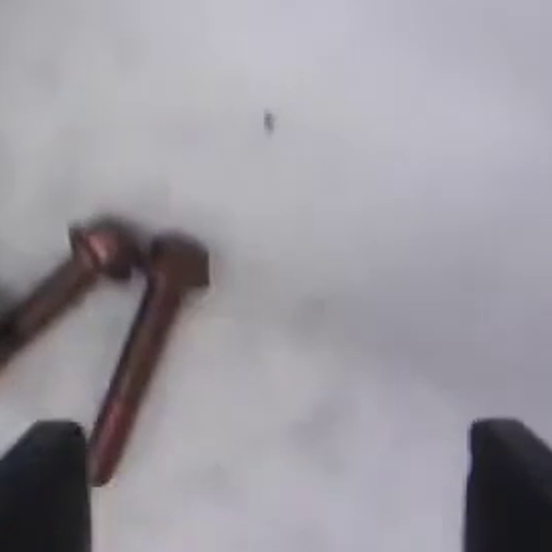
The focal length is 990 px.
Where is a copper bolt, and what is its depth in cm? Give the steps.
Pixel: (179, 260)
Edges: (110, 480), (188, 238)
Size in the image = √((188 − 110)² + (480 − 238)²) = 254 px
Actual size ≈ 7.4 cm
Depth = focal length × actual size / size in the image = 990 × 7.4 / 254 = 28.8 cm
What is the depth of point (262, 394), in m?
0.290
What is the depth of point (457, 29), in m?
0.283
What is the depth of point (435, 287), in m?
0.291
